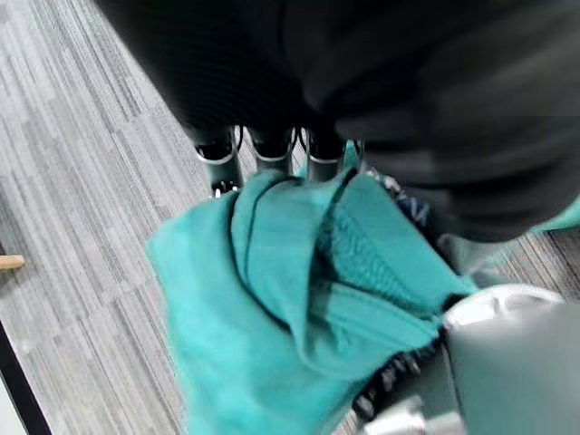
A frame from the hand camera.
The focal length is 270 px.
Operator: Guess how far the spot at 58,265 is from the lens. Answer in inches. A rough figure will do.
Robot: 37 inches
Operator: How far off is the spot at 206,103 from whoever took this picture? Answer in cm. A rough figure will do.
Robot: 8 centimetres
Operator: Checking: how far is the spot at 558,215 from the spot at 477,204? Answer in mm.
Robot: 26 millimetres
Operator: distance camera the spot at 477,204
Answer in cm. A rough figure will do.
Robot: 7 centimetres
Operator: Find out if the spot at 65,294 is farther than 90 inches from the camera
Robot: no
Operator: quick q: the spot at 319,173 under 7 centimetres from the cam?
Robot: no
